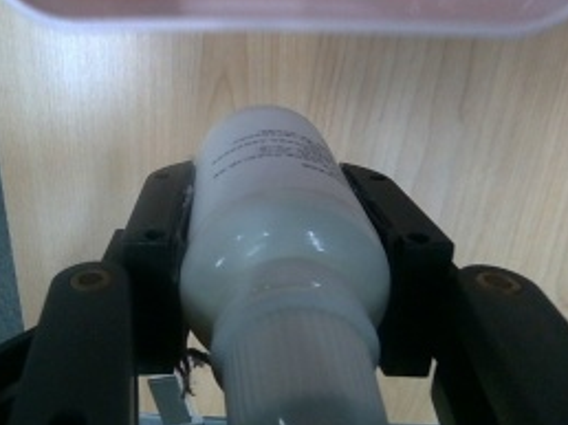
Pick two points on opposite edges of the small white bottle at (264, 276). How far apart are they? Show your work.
True span ≈ 3.2 cm
Opposite edges: (181, 276), (388, 276)
Apparent span = 388 - 181 = 207 px
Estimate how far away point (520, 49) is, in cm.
24.2
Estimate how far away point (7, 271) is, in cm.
100.5
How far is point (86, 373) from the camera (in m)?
0.06
